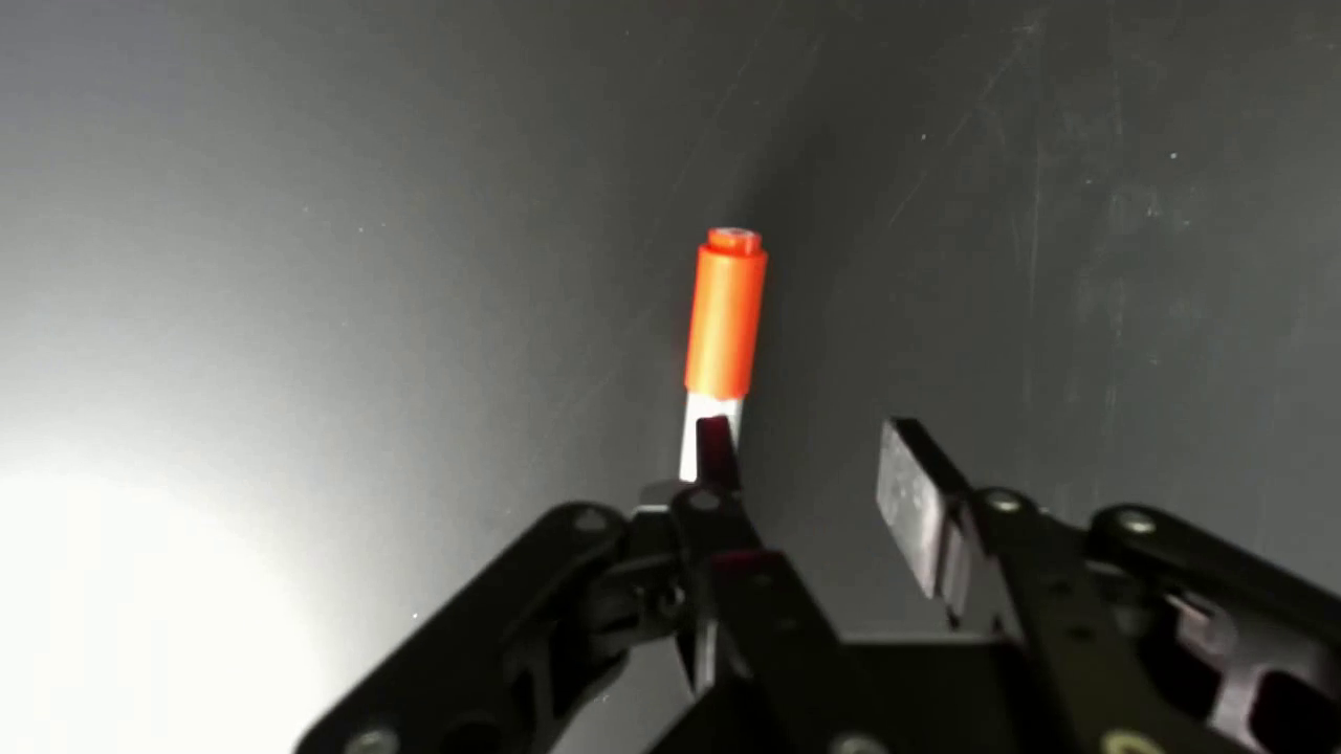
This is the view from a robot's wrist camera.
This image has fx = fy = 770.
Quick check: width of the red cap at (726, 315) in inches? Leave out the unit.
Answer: 0.8
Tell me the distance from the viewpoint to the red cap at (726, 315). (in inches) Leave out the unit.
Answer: 8.8
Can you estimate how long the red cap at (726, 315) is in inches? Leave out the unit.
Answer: 2.0
